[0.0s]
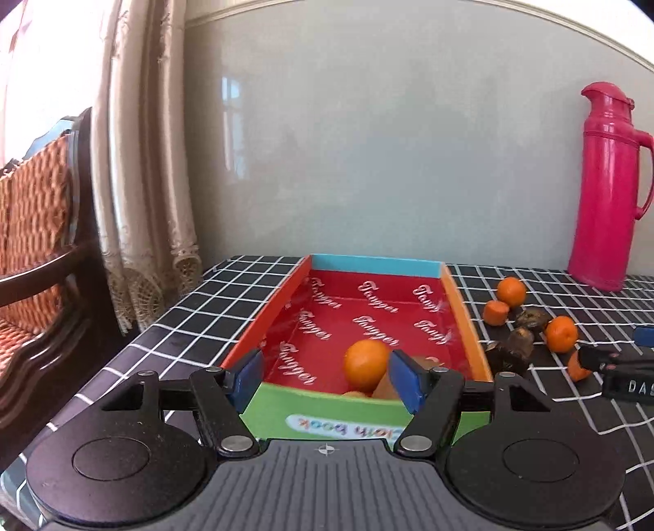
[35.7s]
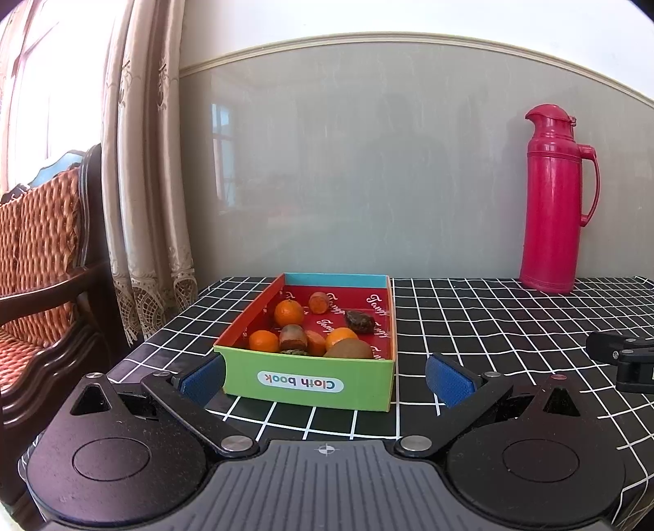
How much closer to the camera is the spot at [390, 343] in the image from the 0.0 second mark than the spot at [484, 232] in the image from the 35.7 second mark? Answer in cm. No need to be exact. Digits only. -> 30
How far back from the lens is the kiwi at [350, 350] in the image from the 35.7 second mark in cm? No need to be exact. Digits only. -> 28
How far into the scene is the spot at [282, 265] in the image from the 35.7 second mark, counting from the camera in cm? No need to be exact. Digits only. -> 70
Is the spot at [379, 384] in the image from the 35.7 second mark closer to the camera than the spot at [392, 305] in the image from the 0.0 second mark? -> Yep.
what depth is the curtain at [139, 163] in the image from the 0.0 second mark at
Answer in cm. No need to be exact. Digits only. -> 45
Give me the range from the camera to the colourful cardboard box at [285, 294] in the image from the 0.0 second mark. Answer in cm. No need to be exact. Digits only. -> 30
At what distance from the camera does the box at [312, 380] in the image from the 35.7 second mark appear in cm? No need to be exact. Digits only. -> 25
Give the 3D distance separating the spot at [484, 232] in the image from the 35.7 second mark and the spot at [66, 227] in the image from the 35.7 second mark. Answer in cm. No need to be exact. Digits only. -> 102
